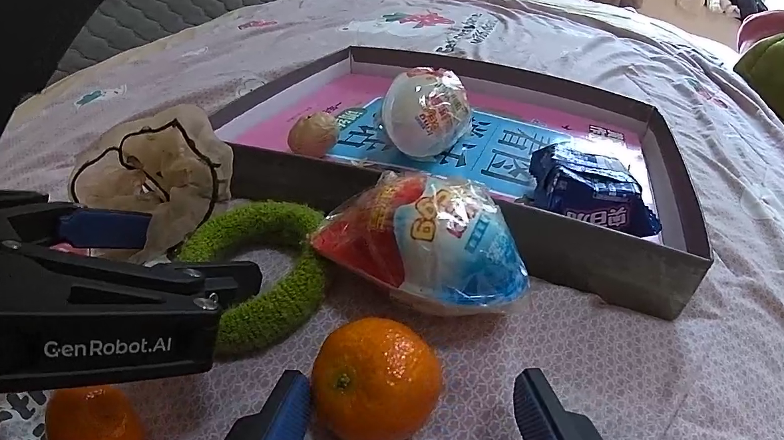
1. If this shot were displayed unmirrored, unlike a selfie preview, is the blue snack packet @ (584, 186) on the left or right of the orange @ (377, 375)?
right
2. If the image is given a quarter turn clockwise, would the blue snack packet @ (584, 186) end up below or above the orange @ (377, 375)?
below
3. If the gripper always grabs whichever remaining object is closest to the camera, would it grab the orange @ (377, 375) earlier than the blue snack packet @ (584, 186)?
yes
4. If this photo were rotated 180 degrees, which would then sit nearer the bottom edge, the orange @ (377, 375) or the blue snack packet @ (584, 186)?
the blue snack packet
